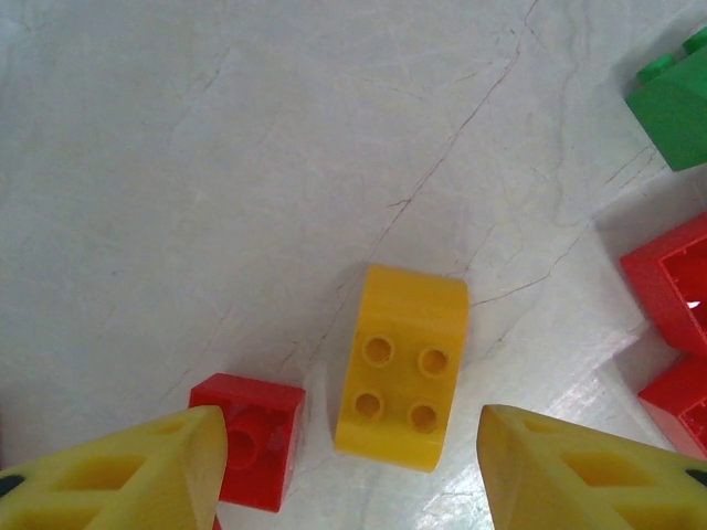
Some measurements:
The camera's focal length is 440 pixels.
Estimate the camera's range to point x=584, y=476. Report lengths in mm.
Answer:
~71 millimeters
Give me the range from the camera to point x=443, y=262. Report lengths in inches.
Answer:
~6 inches
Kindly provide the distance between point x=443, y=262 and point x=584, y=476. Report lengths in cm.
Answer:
~8 centimeters
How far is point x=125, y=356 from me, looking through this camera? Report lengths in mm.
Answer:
~153 millimeters
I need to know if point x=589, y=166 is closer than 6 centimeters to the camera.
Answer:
no
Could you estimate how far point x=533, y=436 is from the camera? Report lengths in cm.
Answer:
~7 centimeters
